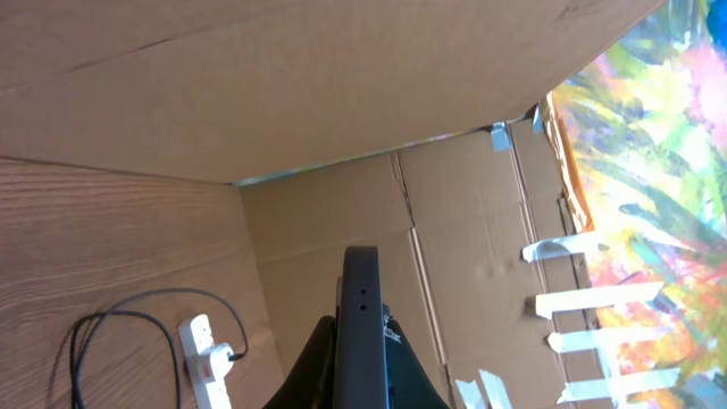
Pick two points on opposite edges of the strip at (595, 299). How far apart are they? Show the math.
Physical size ≈ 31.3 cm
Opposite edges: (535, 307), (658, 292)
Size in the image = sqrt((658 - 535)^2 + (307 - 292)^2) = 124 px
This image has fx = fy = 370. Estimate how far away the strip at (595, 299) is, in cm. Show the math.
Depth = focal length * physical size / size in the image = 370 * 31.3 / 124 = 93.4 cm
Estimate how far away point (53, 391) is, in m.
0.38
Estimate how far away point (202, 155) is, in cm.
59.2
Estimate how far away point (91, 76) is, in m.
0.28
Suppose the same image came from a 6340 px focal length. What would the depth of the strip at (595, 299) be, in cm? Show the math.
Depth = focal length * physical size / size in the image = 6340 * 31.3 / 124 = 1600.3 cm
